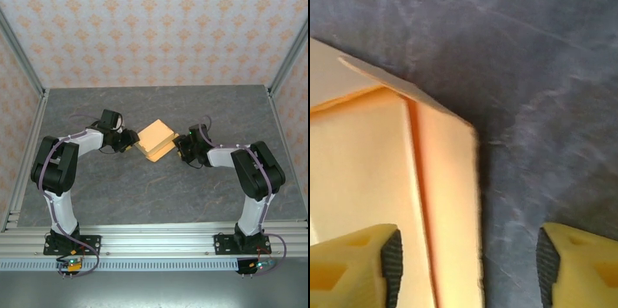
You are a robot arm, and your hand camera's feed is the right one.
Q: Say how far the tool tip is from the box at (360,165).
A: Around 1.8 inches.
